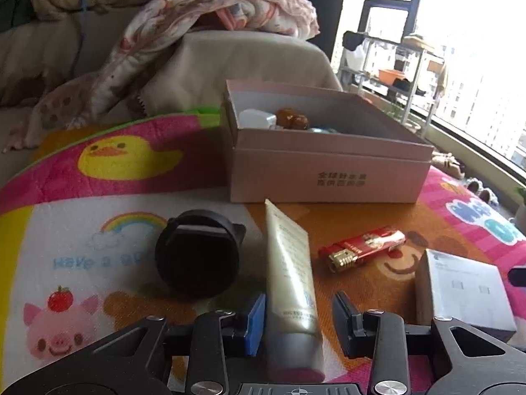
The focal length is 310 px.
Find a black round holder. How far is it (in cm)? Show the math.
Location: (197, 254)
Endpoints: (155, 245), (240, 261)
Apparent size = sqrt((240 - 155)**2 + (261 - 245)**2) = 86 px
Physical size ~ 4.8 cm
Distance from the camera = focal length * physical size / apparent size = 310 * 4.8 / 86 = 17.3 cm
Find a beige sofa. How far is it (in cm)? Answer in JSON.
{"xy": [251, 60], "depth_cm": 45.9}
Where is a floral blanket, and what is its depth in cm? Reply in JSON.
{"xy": [197, 14], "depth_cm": 40.5}
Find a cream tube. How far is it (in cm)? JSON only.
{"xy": [291, 281], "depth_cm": 15.0}
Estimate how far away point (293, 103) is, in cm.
42.2
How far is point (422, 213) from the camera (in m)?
0.315
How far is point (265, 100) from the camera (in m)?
0.409
